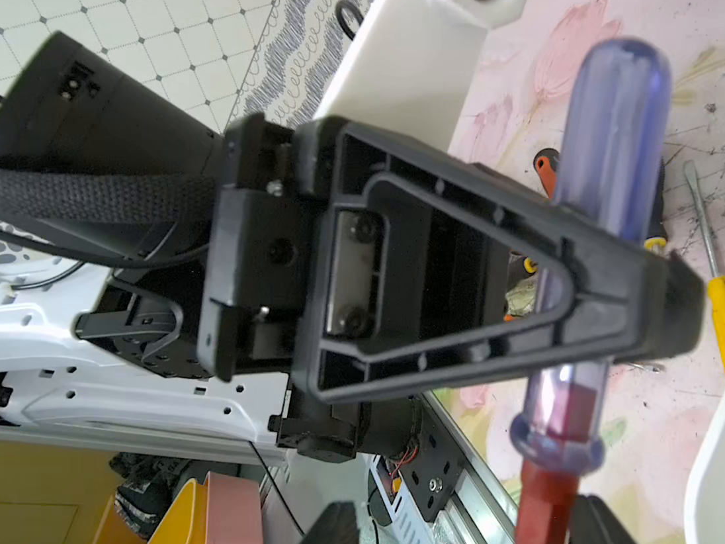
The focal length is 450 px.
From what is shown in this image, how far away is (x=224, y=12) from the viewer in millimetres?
614

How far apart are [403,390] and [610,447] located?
0.250m

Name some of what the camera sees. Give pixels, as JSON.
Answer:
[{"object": "clear-handled screwdriver", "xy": [614, 155]}]

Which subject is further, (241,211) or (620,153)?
(241,211)

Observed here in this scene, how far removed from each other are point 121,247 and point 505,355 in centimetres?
14.4

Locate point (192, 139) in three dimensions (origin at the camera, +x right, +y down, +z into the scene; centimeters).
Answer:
(-5.9, -4.5, 18.0)

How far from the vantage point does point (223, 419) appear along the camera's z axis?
0.414 m

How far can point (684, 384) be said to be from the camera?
24.4 centimetres

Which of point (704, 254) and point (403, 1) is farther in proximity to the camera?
point (704, 254)

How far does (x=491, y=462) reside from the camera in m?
0.378

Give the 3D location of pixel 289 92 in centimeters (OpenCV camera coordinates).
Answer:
(-9.4, -23.4, 65.8)

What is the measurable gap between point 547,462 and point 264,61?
2.132ft

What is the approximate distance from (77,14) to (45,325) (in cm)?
44.5

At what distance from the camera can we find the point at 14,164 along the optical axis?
0.515 feet

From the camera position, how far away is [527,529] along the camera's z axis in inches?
3.62

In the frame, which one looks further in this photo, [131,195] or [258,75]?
[258,75]

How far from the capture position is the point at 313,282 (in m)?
0.123

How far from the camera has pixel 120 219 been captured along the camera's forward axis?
0.538ft
